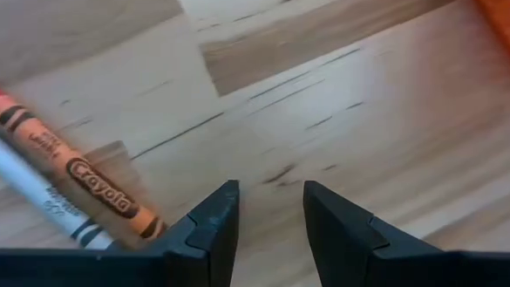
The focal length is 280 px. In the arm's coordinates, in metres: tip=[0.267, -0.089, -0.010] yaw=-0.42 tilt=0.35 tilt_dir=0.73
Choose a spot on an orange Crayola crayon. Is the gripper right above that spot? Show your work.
Orange Crayola crayon: at (80, 178)
Spot straight below the gripper: (273, 195)
Error right in the picture ≈ -0.070 m
Error up in the picture ≈ 0.007 m
Picture right, in the arm's axes = (cos(yaw), sin(yaw)) = (cos(-0.42), sin(-0.42)) = (0.913, -0.408)
Picture up, in the arm's axes = (-sin(yaw), cos(yaw)) = (0.408, 0.913)
Move = error right × picture right + error up × picture up = -0.070 × (0.913, -0.408) + 0.007 × (0.408, 0.913) = (-0.061, 0.035) m
Goal = tip + move = (0.267, -0.089) + (-0.061, 0.035) = (0.206, -0.054) m
Distance to move = √((-0.061)² + 0.035²) = 0.070 m
Lined up (within 0.02 m)? 0.070 ≥ 0.02, so no
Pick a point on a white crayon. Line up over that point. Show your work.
White crayon: at (29, 186)
Spot straight below the gripper: (273, 195)
Error right in the picture ≈ -0.087 m
Error up in the picture ≈ 0.005 m
Picture right, in the arm's axes = (cos(yaw), sin(yaw)) = (cos(-0.42), sin(-0.42)) = (0.913, -0.408)
Picture up, in the arm's axes = (-sin(yaw), cos(yaw)) = (0.408, 0.913)
Move = error right × picture right + error up × picture up = -0.087 × (0.913, -0.408) + 0.005 × (0.408, 0.913) = (-0.077, 0.040) m
Goal = tip + move = (0.267, -0.089) + (-0.077, 0.040) = (0.190, -0.049) m
Distance to move = √((-0.077)² + 0.040²) = 0.087 m
Already lined up (within 0.02 m)? 0.087 ≥ 0.02, so no
